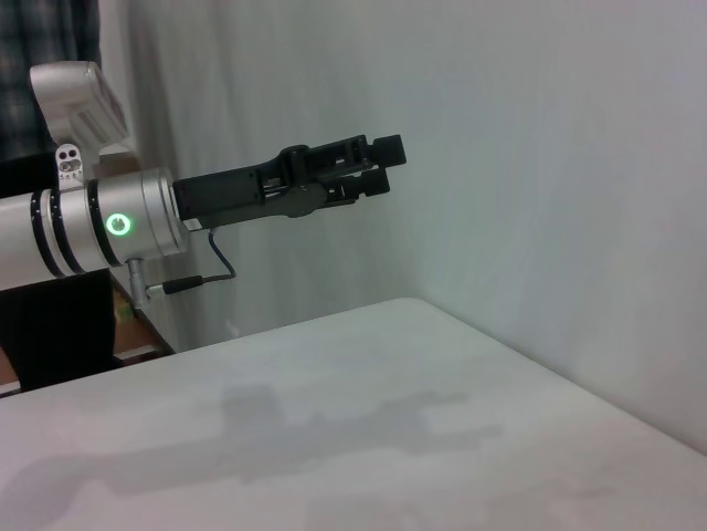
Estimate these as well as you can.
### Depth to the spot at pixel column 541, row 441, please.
~0.566 m

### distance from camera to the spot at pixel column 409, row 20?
~0.749 m

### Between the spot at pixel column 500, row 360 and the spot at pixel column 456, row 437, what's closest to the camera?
The spot at pixel column 456, row 437

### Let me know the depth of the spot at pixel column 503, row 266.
~0.700 m

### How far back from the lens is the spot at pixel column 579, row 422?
~0.590 m

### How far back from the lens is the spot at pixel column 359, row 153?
~0.290 m

